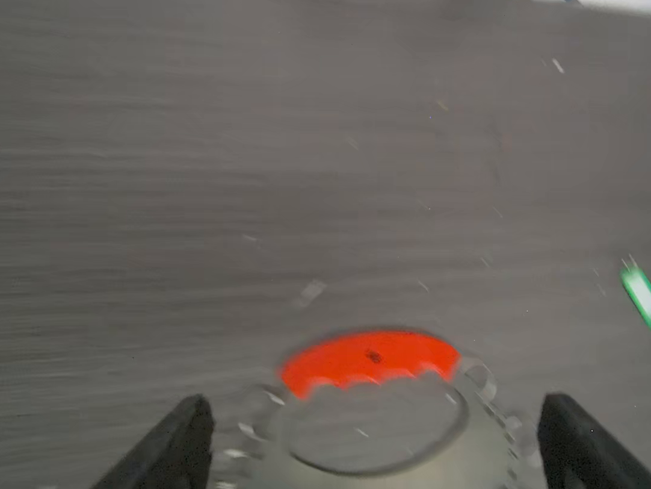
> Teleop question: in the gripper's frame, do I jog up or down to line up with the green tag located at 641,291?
down
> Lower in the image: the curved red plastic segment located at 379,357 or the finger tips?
the finger tips
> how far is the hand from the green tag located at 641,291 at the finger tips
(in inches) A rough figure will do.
13
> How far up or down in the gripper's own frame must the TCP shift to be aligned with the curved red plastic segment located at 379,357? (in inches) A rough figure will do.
down: 5
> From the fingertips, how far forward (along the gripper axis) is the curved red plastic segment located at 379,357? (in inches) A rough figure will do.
5
